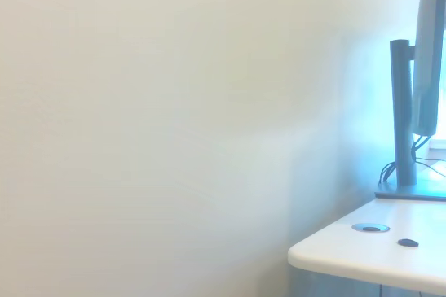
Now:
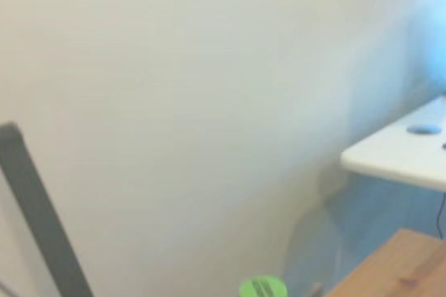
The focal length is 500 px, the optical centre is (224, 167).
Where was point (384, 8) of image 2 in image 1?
[316, 105]
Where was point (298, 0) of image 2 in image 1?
[237, 77]
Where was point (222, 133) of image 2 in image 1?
[152, 216]
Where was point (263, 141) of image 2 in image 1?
[200, 231]
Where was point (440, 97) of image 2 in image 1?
[374, 199]
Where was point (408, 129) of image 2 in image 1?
[355, 227]
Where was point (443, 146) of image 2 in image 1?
[399, 243]
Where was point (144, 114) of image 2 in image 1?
[52, 176]
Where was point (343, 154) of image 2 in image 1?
[291, 251]
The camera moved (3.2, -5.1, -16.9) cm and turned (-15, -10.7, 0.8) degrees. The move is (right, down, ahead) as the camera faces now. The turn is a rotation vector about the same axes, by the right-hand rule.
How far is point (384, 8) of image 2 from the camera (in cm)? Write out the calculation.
In image 1: (316, 105)
Lens distortion: small
Without the rotation = (316, 105) rotated by (15, 10.7, -0.8) degrees = (427, -46)
Shift in y = -46 - 8 = -54 px
Pixels from centre = -46 - 167 = -213 px
Depth = (focal length × move down - pixels from centre × move ahead) / shift = (500 × (-5.1) - (-213) × (-16.9)) / (-54) = (-2550 - 3599.7) / (-54) = -6149.7 / (-54) = 113.9 cm
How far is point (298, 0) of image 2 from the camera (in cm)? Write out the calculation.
In image 1: (237, 77)
Lens distortion: small
Without the rotation = (237, 77) rotated by (15, 10.7, -0.8) degrees = (336, -74)
Shift in y = -74 - 0 = -74 px
Pixels from centre = -74 - 167 = -241 px
Depth = (focal length × move down - pixels from centre × move ahead) / shift = (500 × (-5.1) - (-241) × (-16.9)) / (-74) = (-2550 - 4072.9) / (-74) = -6622.9 / (-74) = 89.5 cm
